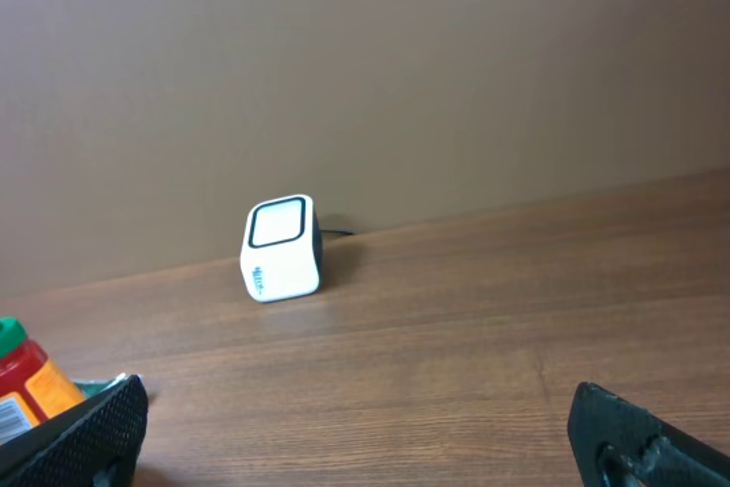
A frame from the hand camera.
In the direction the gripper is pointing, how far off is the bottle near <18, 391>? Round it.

0.13 meters in the pointing direction.

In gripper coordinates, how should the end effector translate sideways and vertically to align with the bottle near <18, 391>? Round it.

Move 0.21 meters to the left and 0.12 meters down.

